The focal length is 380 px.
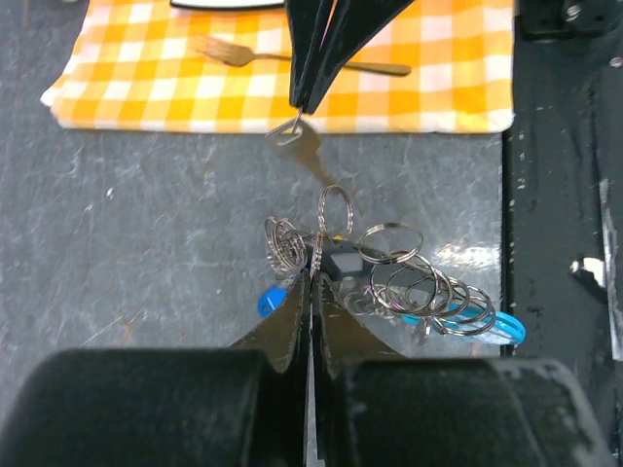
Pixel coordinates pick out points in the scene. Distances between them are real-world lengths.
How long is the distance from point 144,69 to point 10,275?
242mm

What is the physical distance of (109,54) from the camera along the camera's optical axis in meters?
0.405

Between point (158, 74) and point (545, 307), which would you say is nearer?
point (545, 307)

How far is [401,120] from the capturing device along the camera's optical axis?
12.27 inches

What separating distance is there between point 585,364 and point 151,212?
0.360m

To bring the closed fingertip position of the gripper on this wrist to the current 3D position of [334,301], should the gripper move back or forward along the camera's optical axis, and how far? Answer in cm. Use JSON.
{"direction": "back", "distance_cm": 3.3}

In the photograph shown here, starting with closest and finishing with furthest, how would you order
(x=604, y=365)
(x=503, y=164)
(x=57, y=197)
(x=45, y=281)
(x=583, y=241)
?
(x=604, y=365)
(x=583, y=241)
(x=503, y=164)
(x=45, y=281)
(x=57, y=197)

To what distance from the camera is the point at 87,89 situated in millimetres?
391

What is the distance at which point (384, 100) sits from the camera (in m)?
0.322

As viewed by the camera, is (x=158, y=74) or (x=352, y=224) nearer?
(x=352, y=224)

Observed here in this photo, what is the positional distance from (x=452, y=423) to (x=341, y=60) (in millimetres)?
123

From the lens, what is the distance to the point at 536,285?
0.268 m

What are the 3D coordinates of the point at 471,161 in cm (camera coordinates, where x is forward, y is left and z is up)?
(30.1, -12.2, 5.8)

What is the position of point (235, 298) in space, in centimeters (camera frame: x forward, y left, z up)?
(31.2, 6.7, -5.2)

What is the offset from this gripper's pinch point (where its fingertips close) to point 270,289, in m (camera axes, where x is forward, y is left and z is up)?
(0.159, 0.036, -0.025)

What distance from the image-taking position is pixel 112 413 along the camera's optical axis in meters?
0.030

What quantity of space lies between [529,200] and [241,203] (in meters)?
0.230

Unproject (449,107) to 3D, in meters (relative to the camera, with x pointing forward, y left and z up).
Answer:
(0.305, -0.106, 0.102)

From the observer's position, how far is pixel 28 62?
43.7 centimetres

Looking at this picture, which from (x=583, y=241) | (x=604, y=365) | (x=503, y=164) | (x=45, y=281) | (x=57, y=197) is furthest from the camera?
(x=57, y=197)

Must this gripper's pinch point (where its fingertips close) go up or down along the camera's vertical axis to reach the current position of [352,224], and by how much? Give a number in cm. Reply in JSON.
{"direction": "up", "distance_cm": 2.7}

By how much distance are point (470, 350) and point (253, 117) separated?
0.261m

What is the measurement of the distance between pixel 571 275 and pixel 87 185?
426mm

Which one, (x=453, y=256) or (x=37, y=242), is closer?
(x=453, y=256)

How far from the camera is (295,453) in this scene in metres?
0.072

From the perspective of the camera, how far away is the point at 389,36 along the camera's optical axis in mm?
342

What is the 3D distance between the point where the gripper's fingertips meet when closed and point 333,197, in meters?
0.176
